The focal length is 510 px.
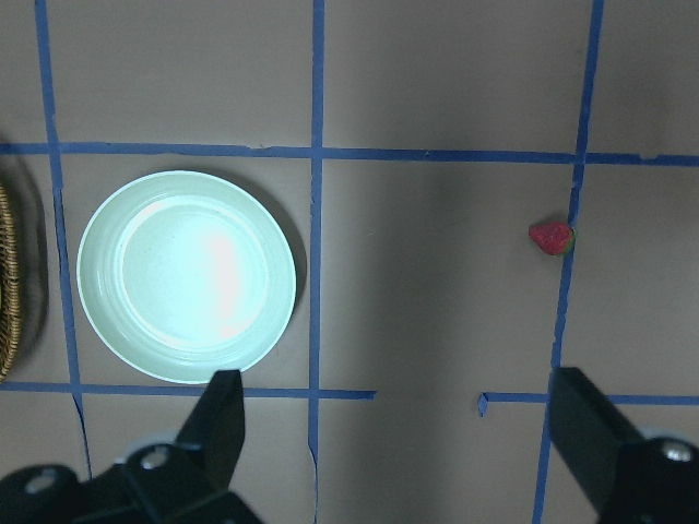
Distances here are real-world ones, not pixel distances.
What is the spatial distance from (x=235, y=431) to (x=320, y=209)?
35.0 cm

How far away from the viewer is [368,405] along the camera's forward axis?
1.691 feet

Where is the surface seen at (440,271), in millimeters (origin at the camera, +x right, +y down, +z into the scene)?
(78, 11, 485)

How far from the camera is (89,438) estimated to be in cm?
52.4

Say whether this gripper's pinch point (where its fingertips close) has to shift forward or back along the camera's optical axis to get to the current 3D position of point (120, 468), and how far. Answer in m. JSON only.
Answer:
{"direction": "back", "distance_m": 0.063}

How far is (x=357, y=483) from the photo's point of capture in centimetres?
53.4

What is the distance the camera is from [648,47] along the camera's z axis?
0.443 metres

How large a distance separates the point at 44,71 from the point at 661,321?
24.29 inches

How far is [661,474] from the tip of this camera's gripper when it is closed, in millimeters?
79

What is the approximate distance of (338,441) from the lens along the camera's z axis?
52.4cm

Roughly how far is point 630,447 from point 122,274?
0.467 m

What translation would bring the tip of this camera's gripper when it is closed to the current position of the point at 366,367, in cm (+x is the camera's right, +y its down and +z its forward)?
(-0.3, 6.8, 34.7)

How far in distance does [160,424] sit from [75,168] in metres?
0.263

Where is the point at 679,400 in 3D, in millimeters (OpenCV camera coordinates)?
(325, 142, 515)

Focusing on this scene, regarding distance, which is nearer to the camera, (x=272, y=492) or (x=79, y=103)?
(x=79, y=103)

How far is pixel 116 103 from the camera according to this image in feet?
1.488

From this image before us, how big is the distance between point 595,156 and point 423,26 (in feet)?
0.635

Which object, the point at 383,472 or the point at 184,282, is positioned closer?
the point at 184,282

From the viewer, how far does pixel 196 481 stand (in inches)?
3.62

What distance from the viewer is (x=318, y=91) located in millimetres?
451

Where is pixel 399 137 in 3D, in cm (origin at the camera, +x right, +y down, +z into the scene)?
(3.7, -11.1, 46.0)

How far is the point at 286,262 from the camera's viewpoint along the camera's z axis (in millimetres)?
473

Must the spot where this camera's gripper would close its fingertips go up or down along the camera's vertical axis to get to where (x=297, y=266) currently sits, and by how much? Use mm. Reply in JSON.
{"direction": "up", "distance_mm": 32}

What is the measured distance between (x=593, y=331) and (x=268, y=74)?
0.390 m
